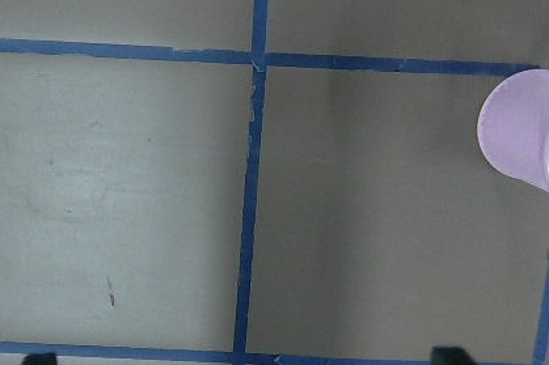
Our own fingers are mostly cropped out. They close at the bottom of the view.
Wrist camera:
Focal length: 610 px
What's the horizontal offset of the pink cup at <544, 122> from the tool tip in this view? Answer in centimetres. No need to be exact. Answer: Maybe 20 cm right.
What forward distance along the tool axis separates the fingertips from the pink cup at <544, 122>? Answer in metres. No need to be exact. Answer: 0.21 m from the fingertips.
